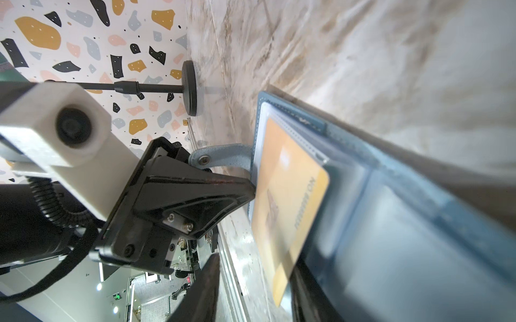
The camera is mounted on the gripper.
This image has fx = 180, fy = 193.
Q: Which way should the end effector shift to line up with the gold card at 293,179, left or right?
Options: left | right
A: right
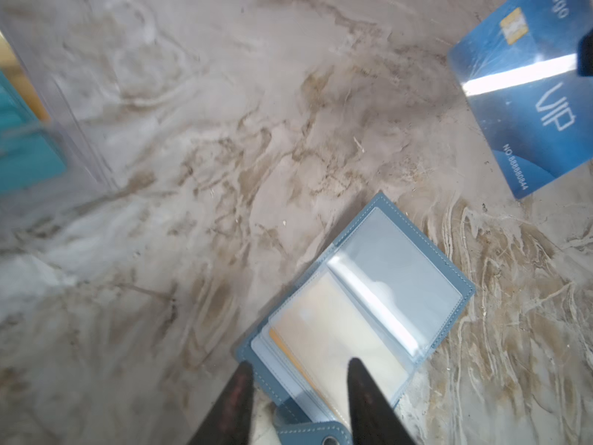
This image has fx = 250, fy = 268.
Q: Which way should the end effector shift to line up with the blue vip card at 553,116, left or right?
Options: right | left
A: right
